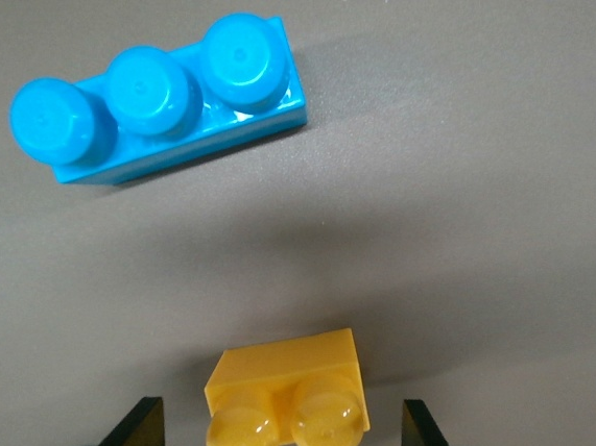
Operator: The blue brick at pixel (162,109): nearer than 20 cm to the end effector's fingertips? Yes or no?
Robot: yes
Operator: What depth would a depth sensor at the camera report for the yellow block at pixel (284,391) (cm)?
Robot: 15.9 cm
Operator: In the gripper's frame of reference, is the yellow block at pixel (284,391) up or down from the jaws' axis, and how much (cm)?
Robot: up: 0.9 cm
